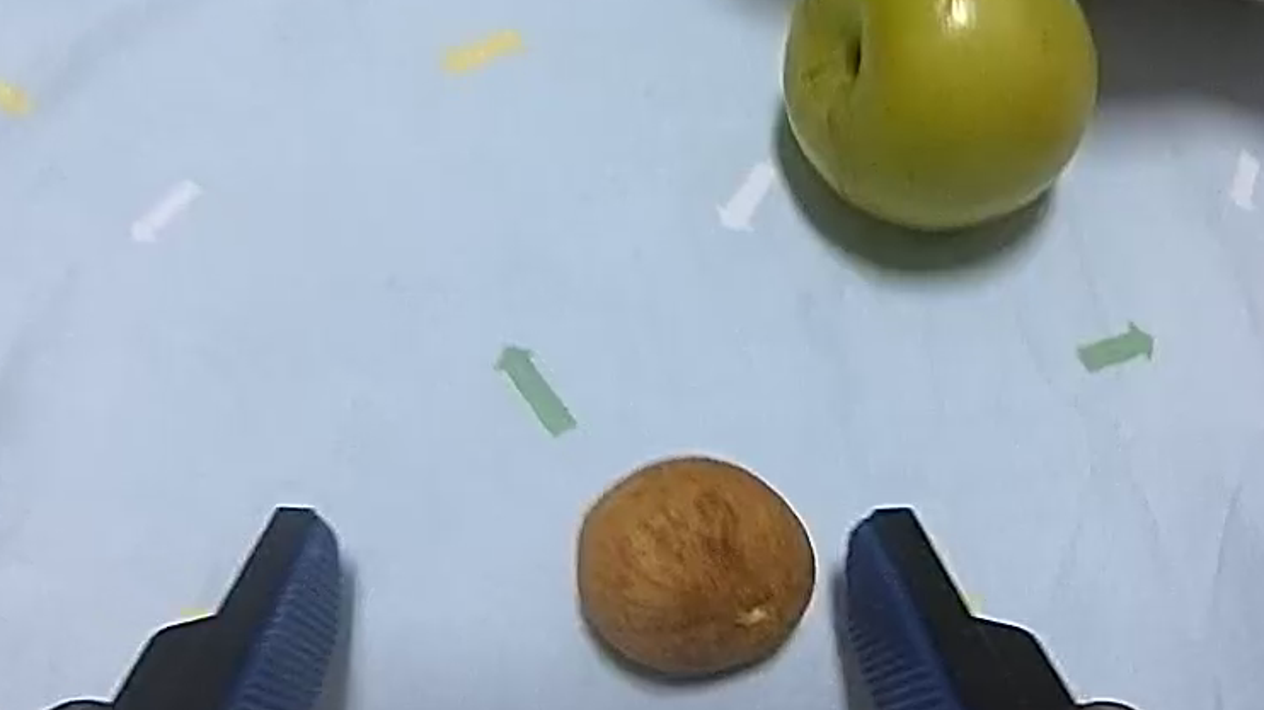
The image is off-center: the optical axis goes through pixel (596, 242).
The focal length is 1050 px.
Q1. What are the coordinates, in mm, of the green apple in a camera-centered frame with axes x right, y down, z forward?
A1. (47, -27, 133)

